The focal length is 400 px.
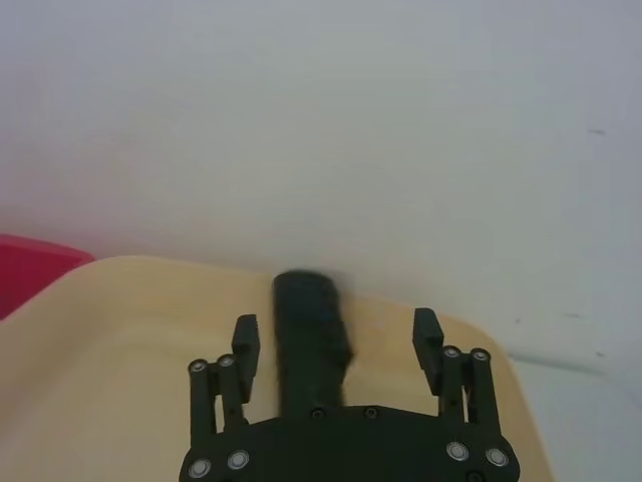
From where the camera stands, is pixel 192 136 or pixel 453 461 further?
pixel 192 136

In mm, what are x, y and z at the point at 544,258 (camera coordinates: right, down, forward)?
(182, 14, 323)

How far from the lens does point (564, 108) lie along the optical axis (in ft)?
0.86

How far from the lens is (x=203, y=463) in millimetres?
100

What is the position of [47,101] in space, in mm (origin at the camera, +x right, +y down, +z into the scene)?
(-241, -122, 342)

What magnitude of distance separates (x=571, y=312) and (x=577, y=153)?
151mm

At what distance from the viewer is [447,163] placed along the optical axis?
0.30 metres

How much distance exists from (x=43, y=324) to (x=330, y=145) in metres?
0.26

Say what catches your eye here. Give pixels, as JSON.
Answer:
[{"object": "garbage bag", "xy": [312, 336]}]

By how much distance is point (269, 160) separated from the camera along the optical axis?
33.8 cm

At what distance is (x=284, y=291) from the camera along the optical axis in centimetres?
33.4

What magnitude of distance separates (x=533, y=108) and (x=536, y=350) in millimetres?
233

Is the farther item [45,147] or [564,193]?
[45,147]

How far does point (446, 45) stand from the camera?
254 mm

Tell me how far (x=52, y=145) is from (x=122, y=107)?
8.8 cm

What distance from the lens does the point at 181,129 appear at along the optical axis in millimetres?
337

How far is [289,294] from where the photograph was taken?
0.33 meters

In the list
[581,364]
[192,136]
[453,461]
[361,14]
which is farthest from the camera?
[581,364]
